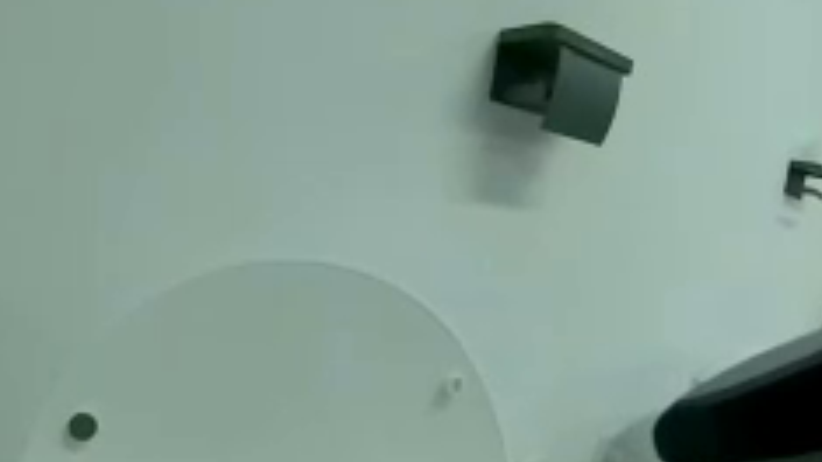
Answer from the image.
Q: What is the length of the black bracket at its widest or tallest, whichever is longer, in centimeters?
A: 18.3 cm
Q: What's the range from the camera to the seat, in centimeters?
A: 31.2 cm
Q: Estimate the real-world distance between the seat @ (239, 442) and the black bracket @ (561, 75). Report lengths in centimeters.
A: 55.6 cm
